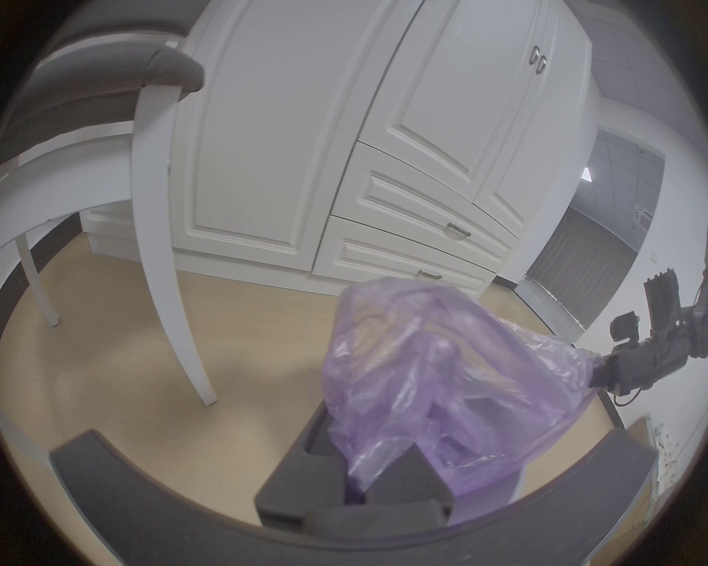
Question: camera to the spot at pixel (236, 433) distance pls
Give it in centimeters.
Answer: 24.0 cm

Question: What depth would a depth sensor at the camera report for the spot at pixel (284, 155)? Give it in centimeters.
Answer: 34.5 cm

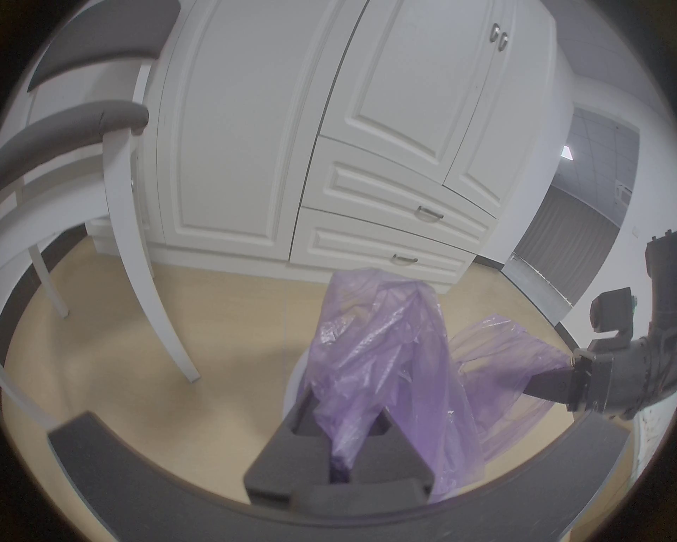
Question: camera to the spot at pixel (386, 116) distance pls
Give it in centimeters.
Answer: 35.4 cm

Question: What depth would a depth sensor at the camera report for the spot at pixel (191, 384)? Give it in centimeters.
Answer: 27.2 cm

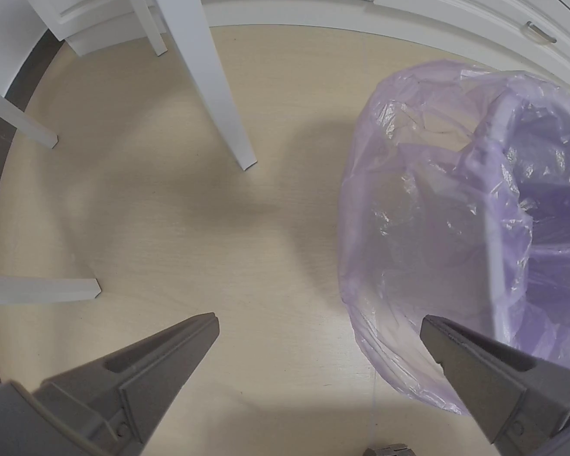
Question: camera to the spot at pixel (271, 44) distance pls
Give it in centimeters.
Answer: 37.5 cm

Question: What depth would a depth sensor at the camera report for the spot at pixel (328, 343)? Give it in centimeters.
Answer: 29.1 cm

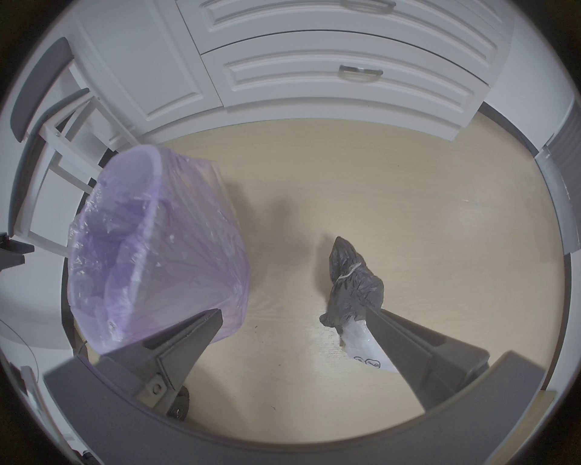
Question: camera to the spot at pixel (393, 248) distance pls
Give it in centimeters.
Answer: 28.7 cm

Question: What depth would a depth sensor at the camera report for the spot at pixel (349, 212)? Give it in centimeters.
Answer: 32.3 cm

